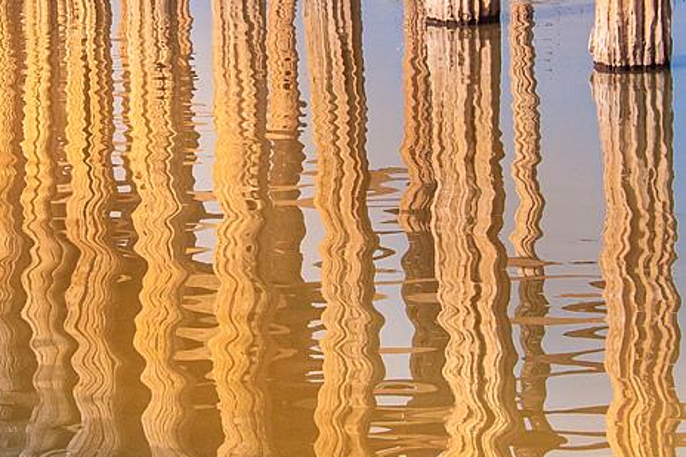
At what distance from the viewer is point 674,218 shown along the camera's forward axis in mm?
5784

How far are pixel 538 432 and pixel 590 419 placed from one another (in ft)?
0.52

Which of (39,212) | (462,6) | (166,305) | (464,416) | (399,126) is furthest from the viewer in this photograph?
(462,6)

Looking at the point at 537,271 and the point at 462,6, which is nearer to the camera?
the point at 537,271

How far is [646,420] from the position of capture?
13.5ft

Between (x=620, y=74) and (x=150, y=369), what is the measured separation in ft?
13.1

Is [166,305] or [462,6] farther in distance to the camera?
[462,6]

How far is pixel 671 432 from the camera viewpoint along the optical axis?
4027mm

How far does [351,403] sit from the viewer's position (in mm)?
4214

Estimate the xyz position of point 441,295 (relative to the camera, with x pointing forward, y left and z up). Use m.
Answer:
(5.01, -0.31, -0.21)

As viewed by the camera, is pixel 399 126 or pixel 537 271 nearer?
pixel 537 271

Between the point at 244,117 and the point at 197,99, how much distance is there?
18.1 inches

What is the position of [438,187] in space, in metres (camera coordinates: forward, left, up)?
(6.20, -0.37, 0.16)

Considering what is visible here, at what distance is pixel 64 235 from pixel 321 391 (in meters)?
1.67

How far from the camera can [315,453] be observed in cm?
393

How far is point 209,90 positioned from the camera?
25.8 ft

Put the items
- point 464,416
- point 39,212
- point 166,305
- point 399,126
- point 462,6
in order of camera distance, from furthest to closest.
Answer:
1. point 462,6
2. point 399,126
3. point 39,212
4. point 166,305
5. point 464,416

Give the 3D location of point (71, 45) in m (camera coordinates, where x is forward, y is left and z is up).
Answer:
(9.10, 1.60, 1.08)

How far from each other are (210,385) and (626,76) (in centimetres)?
402

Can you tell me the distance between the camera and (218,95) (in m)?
7.77

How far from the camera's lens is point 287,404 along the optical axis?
4203mm

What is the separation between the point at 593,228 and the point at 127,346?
1.92 m

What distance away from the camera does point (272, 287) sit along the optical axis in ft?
16.7
